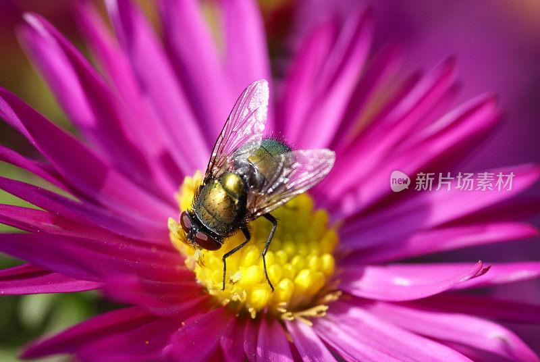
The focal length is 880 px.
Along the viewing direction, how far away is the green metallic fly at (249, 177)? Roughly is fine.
2 inches
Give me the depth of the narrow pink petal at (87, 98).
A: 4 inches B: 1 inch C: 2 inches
C
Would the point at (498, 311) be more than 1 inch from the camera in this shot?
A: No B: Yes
B
